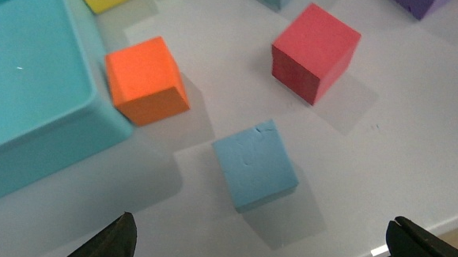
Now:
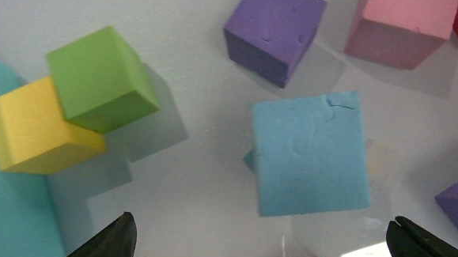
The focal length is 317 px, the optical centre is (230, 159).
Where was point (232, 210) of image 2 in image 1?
[235, 20]
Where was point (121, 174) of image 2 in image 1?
[151, 8]
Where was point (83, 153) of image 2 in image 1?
out of view
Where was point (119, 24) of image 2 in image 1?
out of view
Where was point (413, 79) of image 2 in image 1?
out of view
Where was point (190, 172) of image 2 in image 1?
[202, 1]
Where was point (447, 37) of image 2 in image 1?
out of view
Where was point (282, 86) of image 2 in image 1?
out of view
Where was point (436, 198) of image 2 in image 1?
out of view
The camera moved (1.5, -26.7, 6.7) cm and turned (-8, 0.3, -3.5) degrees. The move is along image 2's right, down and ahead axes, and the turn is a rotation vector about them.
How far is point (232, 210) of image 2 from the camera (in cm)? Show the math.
Same point in image 1: (235, 20)
Lens distortion: small
Corrected for the turn = (235, 20) rotated by (8, -0.3, 3.5) degrees = (244, -36)
Disparity in y = -36 - 210 = -246 px
Pixels from centre = -36 - 159 = -195 px
Depth = (focal length * move down - pixels from centre * move ahead) / disparity = (317 * (-26.7) - (-195) * 6.7) / (-246) = (-8463.9 - (-1306.5)) / (-246) = -7157.4 / (-246) = 29.1 cm
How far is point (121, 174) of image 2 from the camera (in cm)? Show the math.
Same point in image 1: (151, 8)
Lens distortion: small
Corrected for the turn = (151, 8) rotated by (8, -0.3, 3.5) degrees = (154, -56)
Disparity in y = -56 - 174 = -230 px
Pixels from centre = -56 - 159 = -215 px
Depth = (focal length * move down - pixels from centre * move ahead) / disparity = (317 * (-26.7) - (-215) * 6.7) / (-230) = (-8463.9 - (-1440.5)) / (-230) = -7023.4 / (-230) = 30.5 cm
